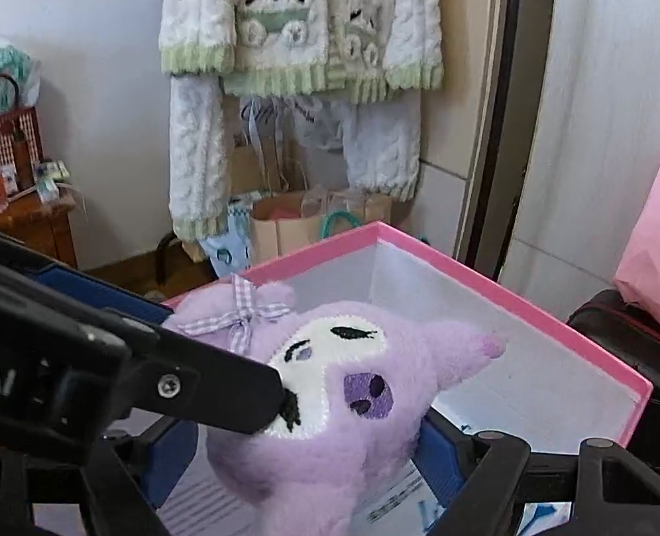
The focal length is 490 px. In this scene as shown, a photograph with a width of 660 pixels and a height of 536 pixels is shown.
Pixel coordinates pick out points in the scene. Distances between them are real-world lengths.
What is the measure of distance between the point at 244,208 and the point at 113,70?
0.561m

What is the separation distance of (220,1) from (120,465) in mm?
789

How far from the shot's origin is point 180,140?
873 millimetres

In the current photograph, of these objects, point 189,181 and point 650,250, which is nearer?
point 650,250

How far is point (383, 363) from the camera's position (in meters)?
0.126

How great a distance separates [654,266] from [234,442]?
0.724m

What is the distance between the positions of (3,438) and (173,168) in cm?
91.3

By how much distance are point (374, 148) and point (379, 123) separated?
0.201 ft

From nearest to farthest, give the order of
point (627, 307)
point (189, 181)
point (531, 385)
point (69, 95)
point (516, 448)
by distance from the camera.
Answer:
point (516, 448) → point (531, 385) → point (627, 307) → point (189, 181) → point (69, 95)

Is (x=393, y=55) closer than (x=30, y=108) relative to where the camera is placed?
Yes

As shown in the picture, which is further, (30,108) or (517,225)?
(30,108)

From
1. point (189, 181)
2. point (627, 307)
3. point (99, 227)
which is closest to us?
point (627, 307)

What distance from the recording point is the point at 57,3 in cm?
101.3

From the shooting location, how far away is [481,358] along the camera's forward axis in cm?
15.0

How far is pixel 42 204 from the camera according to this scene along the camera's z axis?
3.043ft

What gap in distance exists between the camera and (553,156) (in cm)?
82.5

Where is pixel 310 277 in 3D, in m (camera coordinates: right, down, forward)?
(-0.012, 0.006, 0.304)

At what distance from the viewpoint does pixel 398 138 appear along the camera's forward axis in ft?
3.638

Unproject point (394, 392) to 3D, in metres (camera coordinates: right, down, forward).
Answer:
(0.017, 0.032, 0.124)

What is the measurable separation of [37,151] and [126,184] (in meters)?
0.336

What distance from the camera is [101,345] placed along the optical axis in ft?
0.213

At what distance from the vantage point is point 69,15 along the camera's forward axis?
105.2cm

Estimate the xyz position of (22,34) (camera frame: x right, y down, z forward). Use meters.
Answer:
(-0.780, -0.629, 0.992)
